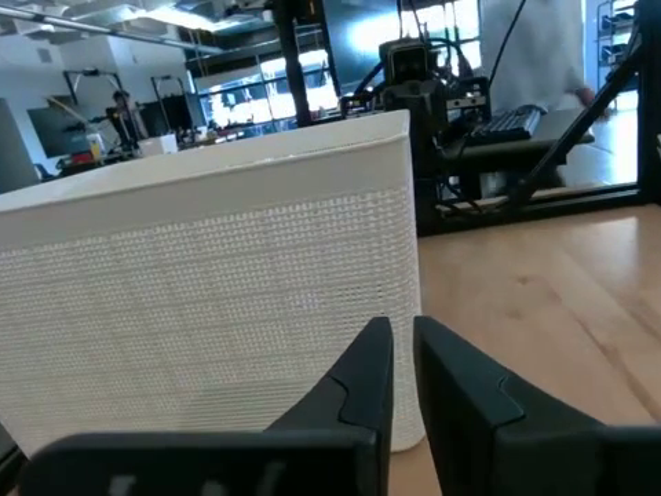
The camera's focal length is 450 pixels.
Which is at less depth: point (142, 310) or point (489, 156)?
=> Point (142, 310)
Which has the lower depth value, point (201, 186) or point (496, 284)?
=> Point (201, 186)
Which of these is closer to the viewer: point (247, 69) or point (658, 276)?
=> Point (658, 276)
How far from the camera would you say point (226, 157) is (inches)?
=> 20.7 inches
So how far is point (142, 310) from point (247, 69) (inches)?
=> 207.9 inches
